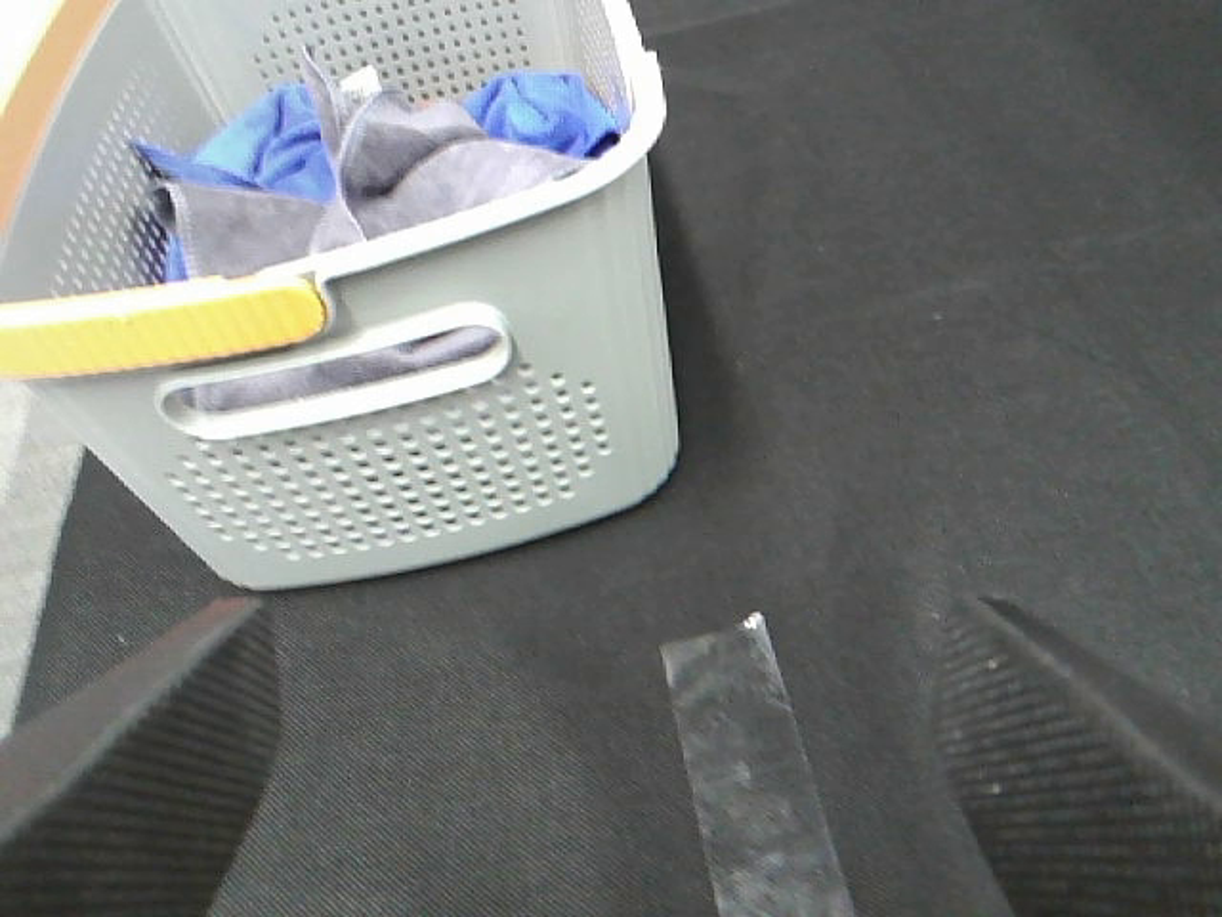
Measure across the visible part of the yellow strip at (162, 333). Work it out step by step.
True size ≈ 2.5 cm
Edge pixels: (157, 286), (166, 365)
Size in the image = sqrt((166 - 157)^2 + (365 - 286)^2) = 80 px
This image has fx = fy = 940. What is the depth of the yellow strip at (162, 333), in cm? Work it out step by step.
Distance from the camera = focal length * true size / size in the image = 940 * 2.5 / 80 = 29.4 cm
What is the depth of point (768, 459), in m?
0.45
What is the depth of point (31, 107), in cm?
41.8
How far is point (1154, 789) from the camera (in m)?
0.08
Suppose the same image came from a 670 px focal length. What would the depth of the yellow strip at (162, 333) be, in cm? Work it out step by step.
Distance from the camera = focal length * true size / size in the image = 670 * 2.5 / 80 = 20.9 cm
